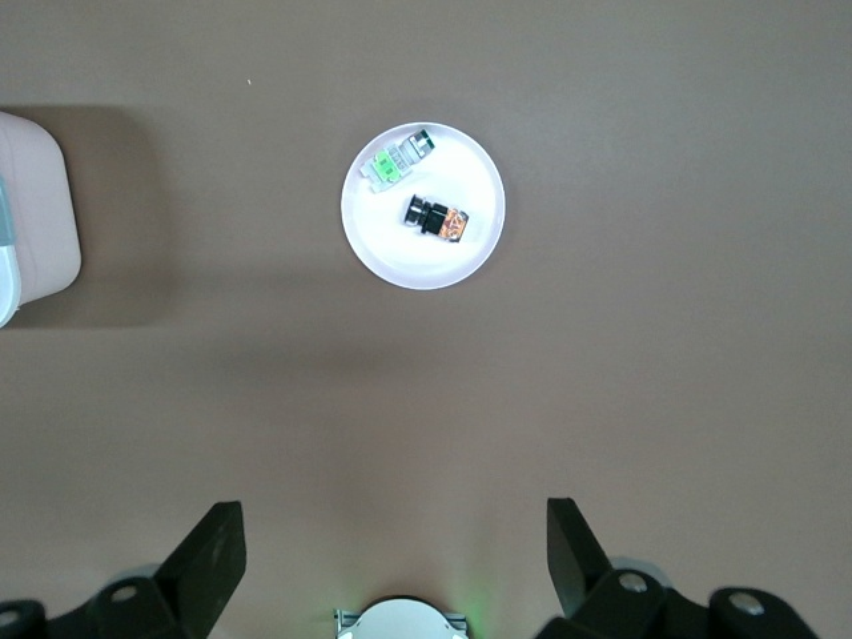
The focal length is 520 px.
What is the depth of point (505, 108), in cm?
56.8
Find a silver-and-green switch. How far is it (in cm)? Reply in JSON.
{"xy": [396, 159], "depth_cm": 55.6}
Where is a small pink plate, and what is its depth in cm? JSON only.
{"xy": [474, 167], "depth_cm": 57.8}
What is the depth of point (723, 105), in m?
0.561
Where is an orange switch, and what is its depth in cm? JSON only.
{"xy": [439, 217], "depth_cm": 57.3}
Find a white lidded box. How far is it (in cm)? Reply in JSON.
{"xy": [33, 212], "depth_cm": 51.6}
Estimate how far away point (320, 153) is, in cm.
58.4
